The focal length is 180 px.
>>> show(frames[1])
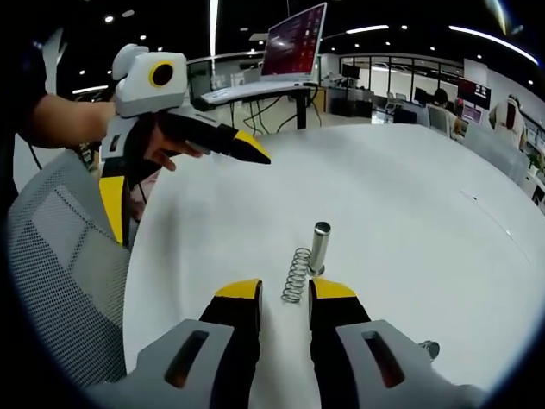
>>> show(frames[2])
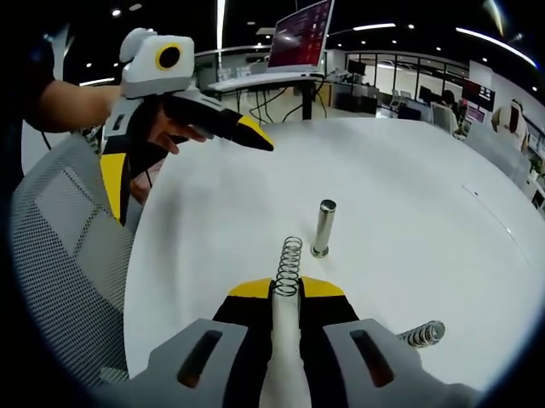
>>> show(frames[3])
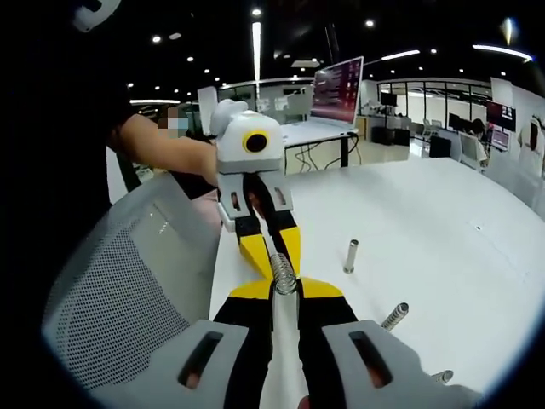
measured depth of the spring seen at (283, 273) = 128 mm
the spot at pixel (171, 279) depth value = 203 mm
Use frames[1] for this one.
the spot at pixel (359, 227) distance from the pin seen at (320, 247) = 92 mm
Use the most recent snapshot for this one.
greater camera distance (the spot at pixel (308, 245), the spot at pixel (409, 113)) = The spot at pixel (409, 113)
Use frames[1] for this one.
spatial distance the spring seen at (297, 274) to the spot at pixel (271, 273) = 25 mm
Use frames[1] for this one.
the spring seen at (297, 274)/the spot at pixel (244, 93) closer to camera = The spring seen at (297, 274)
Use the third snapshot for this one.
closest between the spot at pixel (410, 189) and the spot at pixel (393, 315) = The spot at pixel (393, 315)
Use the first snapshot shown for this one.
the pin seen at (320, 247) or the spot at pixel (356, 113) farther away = The spot at pixel (356, 113)
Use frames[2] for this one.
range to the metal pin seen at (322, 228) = 137 mm
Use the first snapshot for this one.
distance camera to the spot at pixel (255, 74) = 4478 mm
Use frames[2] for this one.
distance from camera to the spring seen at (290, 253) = 162 mm
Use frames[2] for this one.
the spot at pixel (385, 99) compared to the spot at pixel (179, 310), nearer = The spot at pixel (179, 310)
